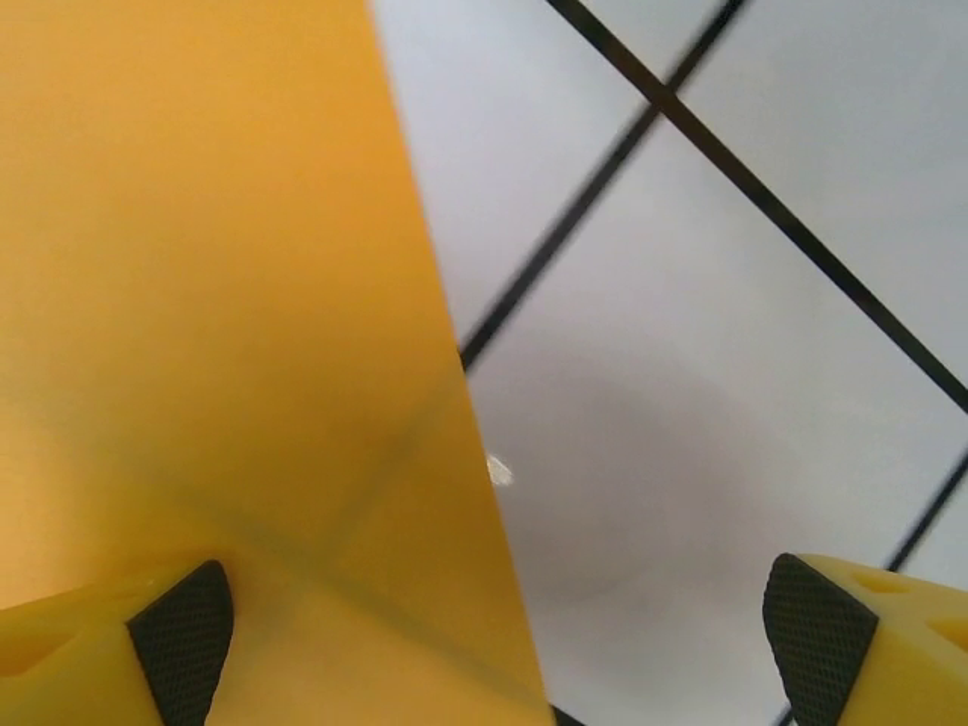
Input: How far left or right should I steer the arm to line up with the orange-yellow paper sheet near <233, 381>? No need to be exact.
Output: 0.04 m left
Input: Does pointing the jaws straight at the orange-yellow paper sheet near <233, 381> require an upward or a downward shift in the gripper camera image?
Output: Up
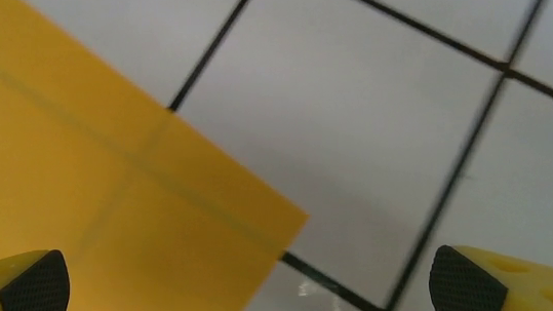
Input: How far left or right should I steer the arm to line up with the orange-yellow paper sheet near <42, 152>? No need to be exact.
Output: 0.08 m left
